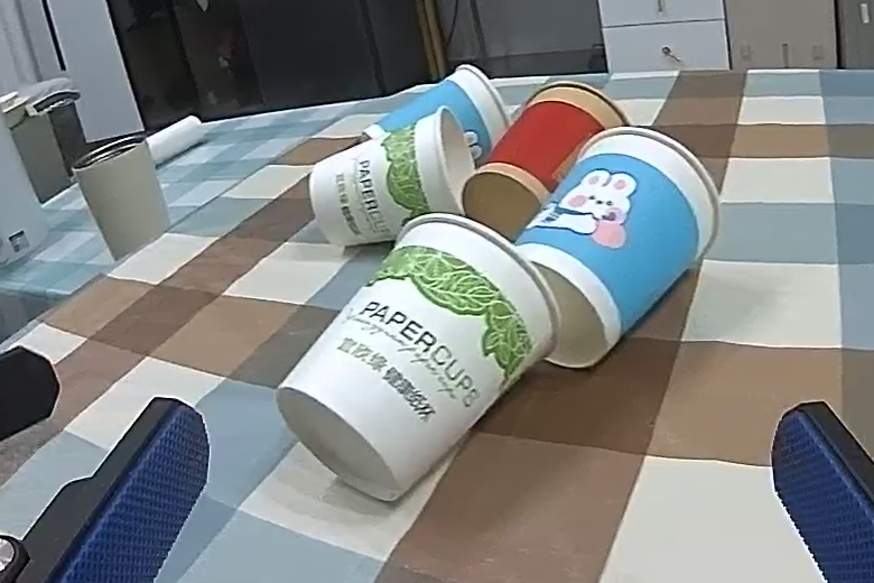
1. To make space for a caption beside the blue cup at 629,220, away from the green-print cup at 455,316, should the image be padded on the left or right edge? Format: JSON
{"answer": "right"}
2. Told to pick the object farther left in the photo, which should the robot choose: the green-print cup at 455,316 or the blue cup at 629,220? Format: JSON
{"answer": "the green-print cup"}
